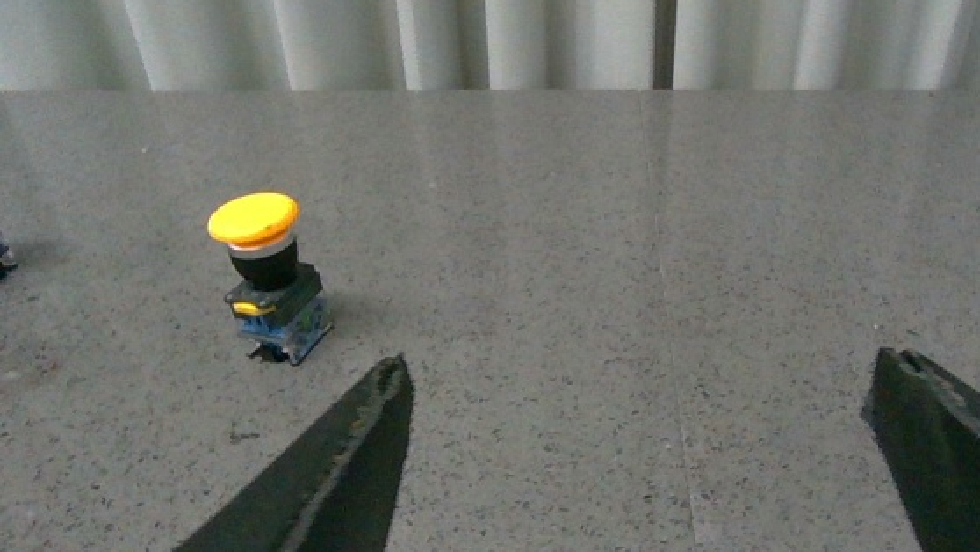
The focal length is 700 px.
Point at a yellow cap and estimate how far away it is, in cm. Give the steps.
Pixel: (259, 218)
Edges: (209, 219), (295, 219)
Size in the image = 295 − 209 = 86 px
Physical size ≈ 3.7 cm
Distance = focal length × physical size ÷ size in the image = 700 × 3.7 ÷ 86 = 30.1 cm
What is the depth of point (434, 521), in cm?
26.4
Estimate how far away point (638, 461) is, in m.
0.287
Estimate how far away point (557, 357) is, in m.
0.342
